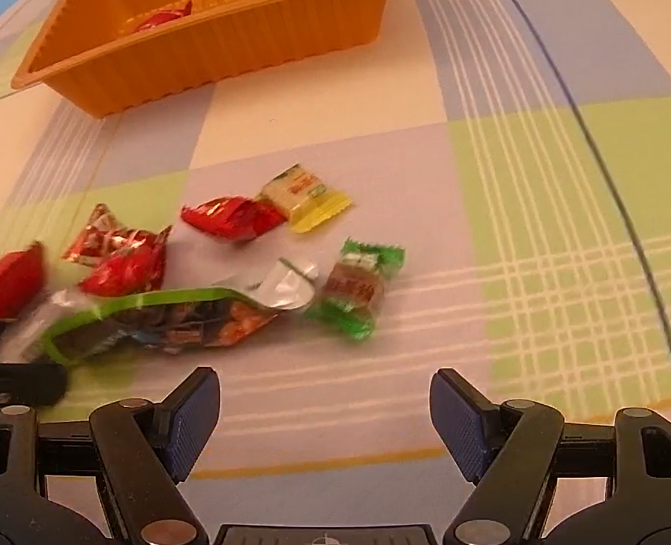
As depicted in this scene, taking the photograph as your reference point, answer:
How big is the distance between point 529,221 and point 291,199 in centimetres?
10.8

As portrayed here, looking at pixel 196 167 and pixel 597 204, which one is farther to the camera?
pixel 196 167

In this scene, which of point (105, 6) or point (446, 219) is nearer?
point (446, 219)

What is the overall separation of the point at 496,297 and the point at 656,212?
9.1cm

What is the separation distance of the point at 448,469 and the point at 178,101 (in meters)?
0.288

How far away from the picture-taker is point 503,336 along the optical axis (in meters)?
0.195

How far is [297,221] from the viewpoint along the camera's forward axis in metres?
0.244

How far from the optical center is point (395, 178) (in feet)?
0.841

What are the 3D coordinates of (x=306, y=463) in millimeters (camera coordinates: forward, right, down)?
(181, -10, 68)

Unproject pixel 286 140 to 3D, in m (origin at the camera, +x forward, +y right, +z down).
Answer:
(0.291, -0.027, -0.073)

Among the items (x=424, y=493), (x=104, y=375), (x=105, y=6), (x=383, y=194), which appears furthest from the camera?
(x=105, y=6)

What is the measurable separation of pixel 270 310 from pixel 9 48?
21.25 inches

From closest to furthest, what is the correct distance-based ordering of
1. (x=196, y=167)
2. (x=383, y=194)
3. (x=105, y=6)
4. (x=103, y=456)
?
1. (x=103, y=456)
2. (x=383, y=194)
3. (x=196, y=167)
4. (x=105, y=6)

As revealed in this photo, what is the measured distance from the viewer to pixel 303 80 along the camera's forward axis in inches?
12.75

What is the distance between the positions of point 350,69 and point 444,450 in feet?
0.791

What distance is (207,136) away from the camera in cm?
30.8

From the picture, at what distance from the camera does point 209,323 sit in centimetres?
20.5

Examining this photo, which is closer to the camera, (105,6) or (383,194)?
(383,194)

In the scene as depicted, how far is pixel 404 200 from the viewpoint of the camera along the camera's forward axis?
0.247 metres

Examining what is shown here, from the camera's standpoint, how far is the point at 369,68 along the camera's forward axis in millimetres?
318

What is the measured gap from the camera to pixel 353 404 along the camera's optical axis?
0.627 feet

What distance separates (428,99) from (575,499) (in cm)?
22.5

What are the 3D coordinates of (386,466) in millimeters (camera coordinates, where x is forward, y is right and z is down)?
(175, 18, 67)
